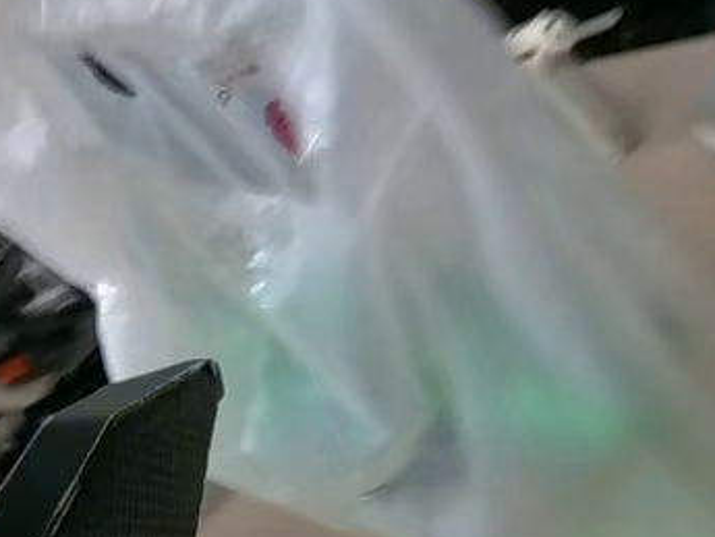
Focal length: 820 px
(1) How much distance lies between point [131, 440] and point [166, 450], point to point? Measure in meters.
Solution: Estimated: 0.009 meters.
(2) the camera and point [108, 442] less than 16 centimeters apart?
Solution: yes
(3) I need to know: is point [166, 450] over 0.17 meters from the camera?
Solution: no
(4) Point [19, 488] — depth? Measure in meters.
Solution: About 0.069 meters.
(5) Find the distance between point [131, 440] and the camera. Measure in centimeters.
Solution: 7.5 centimeters.
